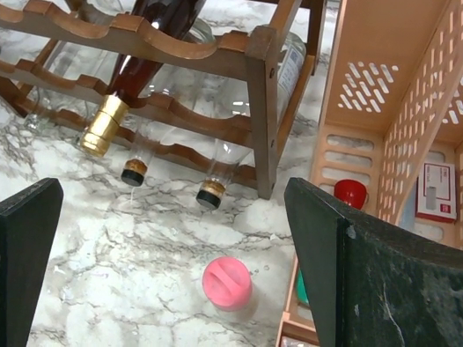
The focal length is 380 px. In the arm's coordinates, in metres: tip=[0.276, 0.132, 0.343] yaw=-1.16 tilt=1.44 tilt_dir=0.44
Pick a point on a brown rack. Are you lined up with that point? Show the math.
Brown rack: at (241, 56)
Where the gripper would land if lowered vertically: (227, 287)
Offset right in the image ≈ 0.031 m
Offset up in the image ≈ 0.131 m
Image right, in the arm's axes = (cos(yaw), sin(yaw)) = (cos(-1.16), sin(-1.16)) = (0.399, -0.917)
Image up, in the arm's axes = (-sin(yaw), cos(yaw)) = (0.917, 0.399)
Move = offset right × image right + offset up × image up = 0.031 × (0.399, -0.917) + 0.131 × (0.917, 0.399) = (0.132, 0.024) m
New position = tip + move = (0.276, 0.132) + (0.132, 0.024) = (0.408, 0.156) m
Length of the move = √(0.132² + 0.024²) = 0.134 m
Lined up (within 0.02 m)? 0.134 ≥ 0.02, so no
